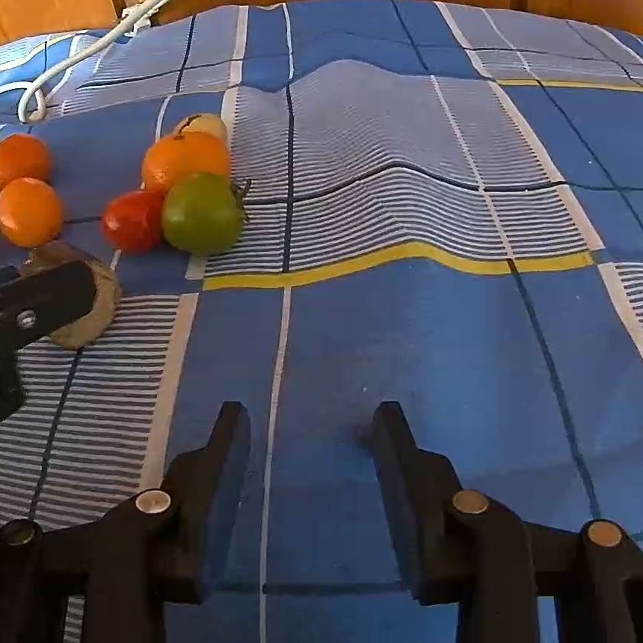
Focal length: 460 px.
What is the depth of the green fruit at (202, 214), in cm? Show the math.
Physical size ≈ 3.3 cm
Edge pixels: (188, 252), (218, 175)
Size in pixels = √((218 − 188)² + (252 − 175)²) = 83 px
Depth = focal length × physical size ÷ size in pixels = 460 × 3.3 ÷ 83 = 18.3 cm
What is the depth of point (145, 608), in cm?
5.2
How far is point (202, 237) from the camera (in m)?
0.17
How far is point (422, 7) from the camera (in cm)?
32.6
